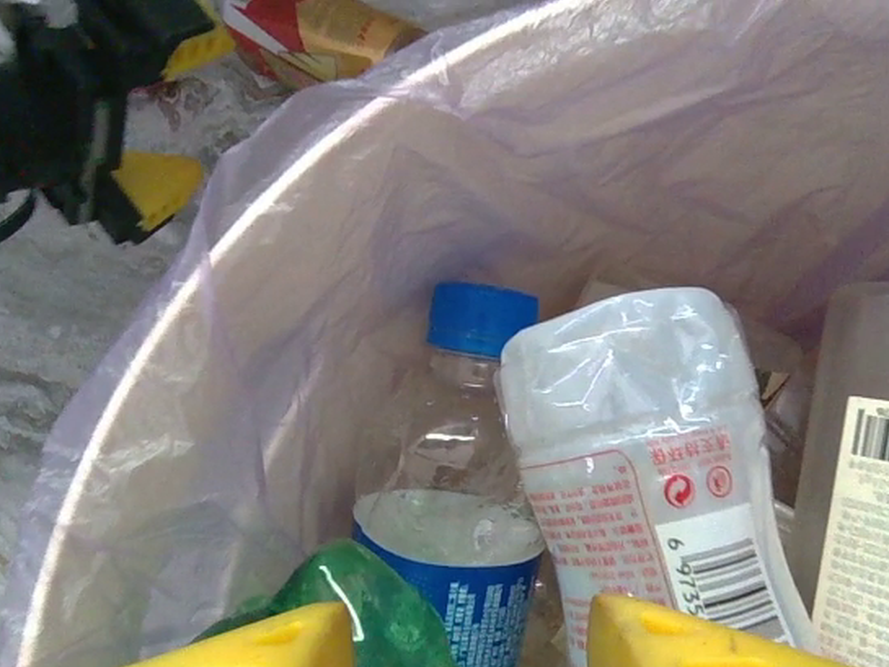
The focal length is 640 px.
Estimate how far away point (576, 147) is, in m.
0.134
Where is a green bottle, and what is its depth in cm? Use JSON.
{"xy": [415, 666], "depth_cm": 13.7}
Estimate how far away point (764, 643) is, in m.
0.074
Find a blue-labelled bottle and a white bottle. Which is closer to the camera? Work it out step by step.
Blue-labelled bottle: at (454, 537), depth ≈ 16.7 cm
White bottle: at (650, 470), depth ≈ 12.6 cm
Depths: 12.6 < 16.7
Closer to the camera: white bottle
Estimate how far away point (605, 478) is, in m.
0.129
